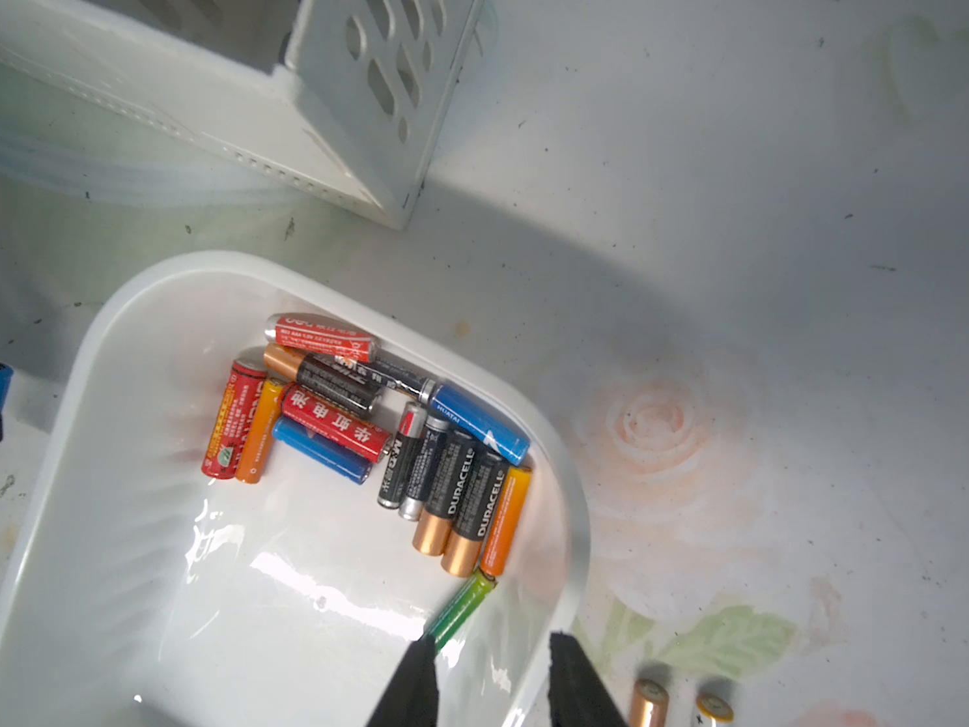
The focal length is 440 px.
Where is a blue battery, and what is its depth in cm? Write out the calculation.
Location: (291, 432)
Endpoints: (275, 424), (368, 475)
Apparent size = √((368 - 275)² + (475 - 424)²) = 106 px
True size ≈ 4.4 cm
Distance = focal length · true size / apparent size = 440 · 4.4 / 106 = 18.3 cm
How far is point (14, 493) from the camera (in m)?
0.220
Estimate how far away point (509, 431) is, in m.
0.179
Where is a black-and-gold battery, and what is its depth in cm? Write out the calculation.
Location: (482, 495)
Endpoints: (453, 574), (498, 455)
Apparent size = √((498 - 453)² + (574 - 455)²) = 127 px
True size ≈ 5.0 cm
Distance = focal length · true size / apparent size = 440 · 5.0 / 127 = 17.3 cm
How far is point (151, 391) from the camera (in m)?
0.155
